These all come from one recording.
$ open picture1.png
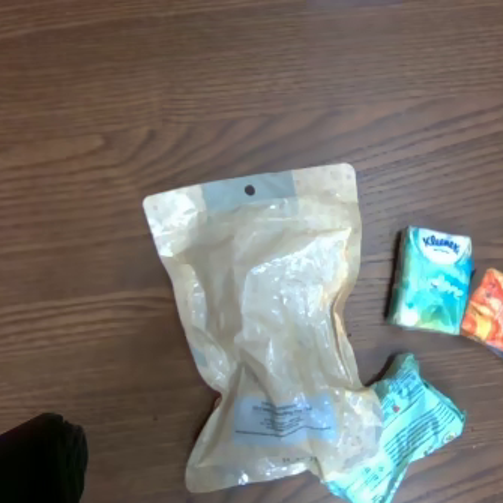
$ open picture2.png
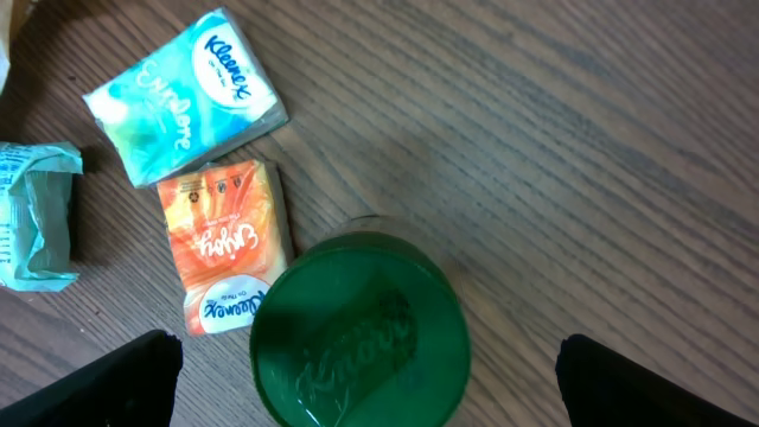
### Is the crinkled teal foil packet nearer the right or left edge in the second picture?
left

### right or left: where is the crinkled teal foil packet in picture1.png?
right

